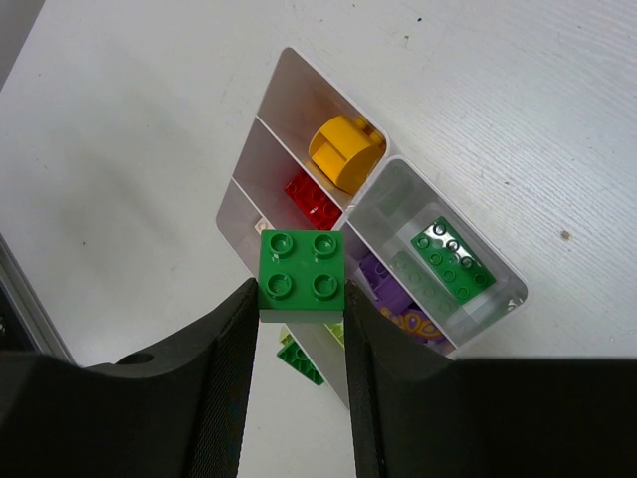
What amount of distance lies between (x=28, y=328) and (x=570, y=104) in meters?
0.68

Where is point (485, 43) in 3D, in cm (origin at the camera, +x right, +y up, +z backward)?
(13.3, 16.1, -30.8)

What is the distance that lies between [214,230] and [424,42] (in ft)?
0.88

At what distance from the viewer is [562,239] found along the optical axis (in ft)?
0.92

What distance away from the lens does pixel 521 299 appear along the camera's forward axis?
18.2 centimetres

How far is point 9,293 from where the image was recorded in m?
0.56

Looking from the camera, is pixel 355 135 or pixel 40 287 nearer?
pixel 355 135

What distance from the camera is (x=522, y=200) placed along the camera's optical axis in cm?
29.3

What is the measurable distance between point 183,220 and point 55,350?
276mm

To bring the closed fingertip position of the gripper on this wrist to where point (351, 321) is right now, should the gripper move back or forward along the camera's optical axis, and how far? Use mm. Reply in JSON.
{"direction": "back", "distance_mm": 39}

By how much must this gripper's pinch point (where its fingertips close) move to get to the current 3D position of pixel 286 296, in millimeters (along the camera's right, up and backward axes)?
(-5, -1, 15)

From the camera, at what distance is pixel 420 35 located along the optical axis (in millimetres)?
329

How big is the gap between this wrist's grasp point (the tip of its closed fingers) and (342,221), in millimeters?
90

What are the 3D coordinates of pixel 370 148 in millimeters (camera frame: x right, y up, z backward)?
(33, 62, -251)

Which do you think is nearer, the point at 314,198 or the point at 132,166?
the point at 314,198

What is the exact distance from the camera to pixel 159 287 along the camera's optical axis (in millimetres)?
443

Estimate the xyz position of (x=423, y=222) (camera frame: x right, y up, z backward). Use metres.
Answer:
(0.085, 0.018, -0.316)

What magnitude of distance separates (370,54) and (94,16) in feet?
1.33

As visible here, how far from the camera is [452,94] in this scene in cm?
31.7

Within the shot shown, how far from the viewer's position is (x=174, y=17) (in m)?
0.45

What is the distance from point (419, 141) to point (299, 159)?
131 mm

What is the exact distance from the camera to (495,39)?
0.30 metres

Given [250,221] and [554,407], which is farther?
[250,221]

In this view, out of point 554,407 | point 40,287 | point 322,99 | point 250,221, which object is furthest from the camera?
point 40,287

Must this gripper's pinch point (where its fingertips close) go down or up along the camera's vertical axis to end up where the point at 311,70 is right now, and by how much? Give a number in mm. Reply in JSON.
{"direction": "up", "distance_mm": 119}

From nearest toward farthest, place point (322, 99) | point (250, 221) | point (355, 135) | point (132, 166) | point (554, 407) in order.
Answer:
point (554, 407) → point (355, 135) → point (322, 99) → point (250, 221) → point (132, 166)

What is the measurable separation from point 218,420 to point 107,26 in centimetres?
58.2
